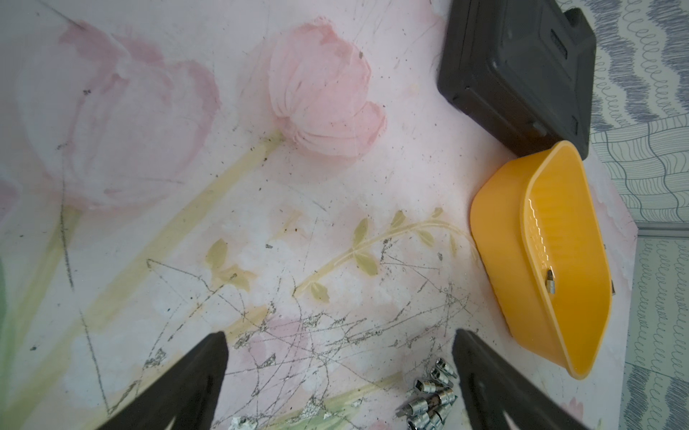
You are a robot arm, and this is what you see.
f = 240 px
1. Horizontally in the frame, is the hand to the right or left of the yellow storage box at pixel (499,242)?
A: left
B: right
A
2. To get to the yellow storage box at pixel (499,242), what vertical direction in the photo does the black tool case at pixel (515,74) need to move in?
A: down
B: up
A
3. Hey, the gripper's getting a bit close to the black tool case at pixel (515,74) — which way should it scoot sideways to line up?
A: left
B: right
B
4. Moving the gripper 300 millimetres ahead, are its fingertips carried past the black tool case at pixel (515,74)?
A: Yes
B: No
A
